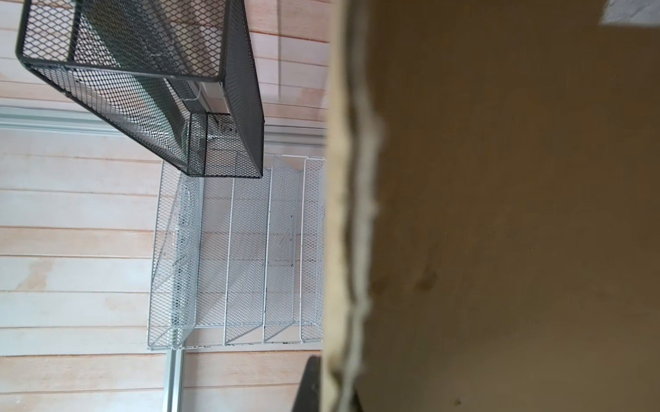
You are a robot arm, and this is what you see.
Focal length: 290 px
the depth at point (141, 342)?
It's 59.7 centimeters away.
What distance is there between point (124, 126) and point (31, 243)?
That's roughly 51.0 centimeters.
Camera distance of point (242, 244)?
It's 62.7 centimeters away.
